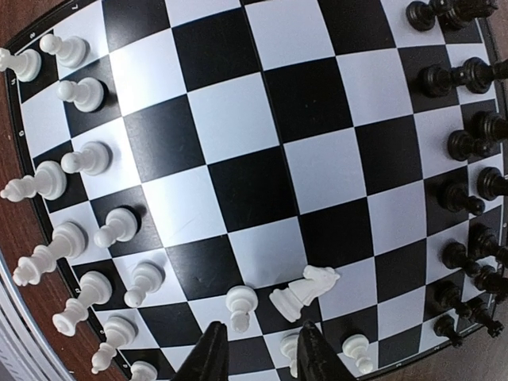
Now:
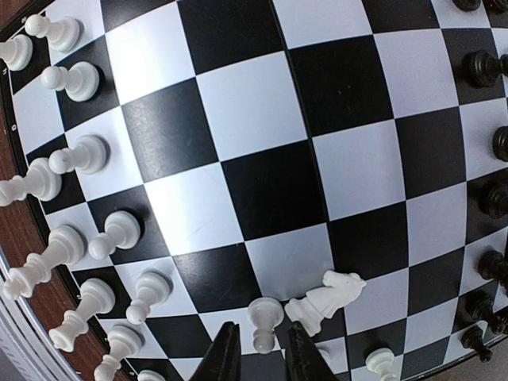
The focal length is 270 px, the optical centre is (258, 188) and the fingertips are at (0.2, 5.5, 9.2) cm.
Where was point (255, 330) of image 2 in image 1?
[234, 314]
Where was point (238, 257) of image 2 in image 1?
[222, 247]
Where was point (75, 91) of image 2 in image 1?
[83, 103]
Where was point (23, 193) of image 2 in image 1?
[33, 191]
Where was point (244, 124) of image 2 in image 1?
[227, 133]
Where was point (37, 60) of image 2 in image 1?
[45, 73]
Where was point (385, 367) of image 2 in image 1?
[360, 352]
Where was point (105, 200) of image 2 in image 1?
[107, 198]
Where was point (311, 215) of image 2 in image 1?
[284, 210]
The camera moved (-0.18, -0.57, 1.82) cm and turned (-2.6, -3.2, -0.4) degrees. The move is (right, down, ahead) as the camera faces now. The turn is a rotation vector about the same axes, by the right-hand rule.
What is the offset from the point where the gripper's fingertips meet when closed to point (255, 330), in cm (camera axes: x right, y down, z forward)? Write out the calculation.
In image 1: (234, 314)
Lens distortion: too large to triangulate
Depth by eye ≈ 9.1 cm
Right of the camera ≈ -0.1 cm
Down from the camera ≈ 5.3 cm
From the fingertips = (right, down, depth) − fingertips = (-0.1, 5.3, 9.1) − (0.2, 5.5, 9.2) = (-0.3, -0.2, -0.1) cm
Would closing now pinch that exact spot? yes
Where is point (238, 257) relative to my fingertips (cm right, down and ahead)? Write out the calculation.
In image 1: (222, 247)
Lens distortion: small
With the camera's turn undone = (222, 247) rotated by (2.6, 3.2, 0.4) degrees = (237, 234)
Parallax in y = 234 − 257 = -23 px
Pixels from centre = 234 − 188 = 46 px
Depth = (focal length × move down − pixels from centre × move ahead) ÷ parallax = (270 × (-0.57) − 46 × 1.82) ÷ (-23) = (-153.9 − 83.72) ÷ (-23) = -237.62 ÷ (-23) = 10.3 cm
Right of the camera = (x − centre x) × depth ÷ focal length = (238 − 258) × 10.3 ÷ 270 = -0.8 cm
Down from the camera = (y − centre y) × depth ÷ focal length = (257 − 188) × 10.3 ÷ 270 = 2.6 cm
From the fingertips = (right, down, depth) − fingertips = (-0.8, 2.6, 10.3) − (0.2, 5.5, 9.2) = (-1.0, -2.9, 1.1) cm
Would closing now pinch that exact spot? no
